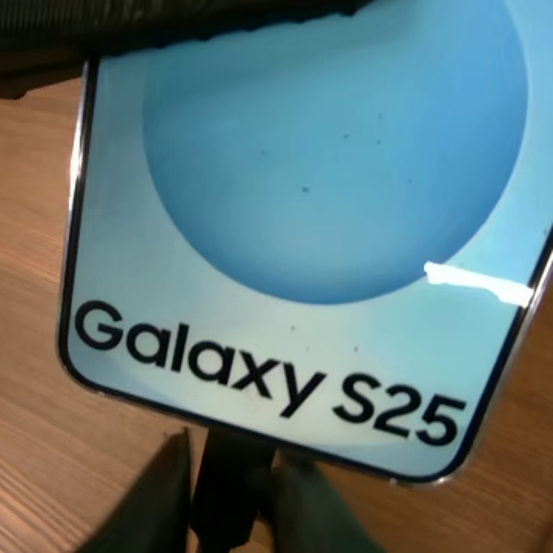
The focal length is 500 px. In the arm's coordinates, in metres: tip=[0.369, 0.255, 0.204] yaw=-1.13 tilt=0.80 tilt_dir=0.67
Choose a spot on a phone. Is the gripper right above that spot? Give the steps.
Phone: at (334, 163)
Going straight down, the gripper lands at: (233, 458)
Gap right in the picture ≈ 0.023 m
Gap up in the picture ≈ 0.039 m
Picture right, in the arm's axes = (cos(yaw), sin(yaw)) = (cos(-1.13), sin(-1.13)) = (0.427, -0.904)
Picture up, in the arm's axes = (-sin(yaw), cos(yaw)) = (0.904, 0.427)
Move = gap right × picture right + gap up × picture up = 0.023 × (0.427, -0.904) + 0.039 × (0.904, 0.427) = (0.045, -0.004) m
Target = tip + move = (0.369, 0.255) + (0.045, -0.004) = (0.414, 0.251) m
Length of the move = √(0.045² + (-0.004)²) = 0.045 m
Lined up (within 0.02 m)? 0.045 ≥ 0.02, so no
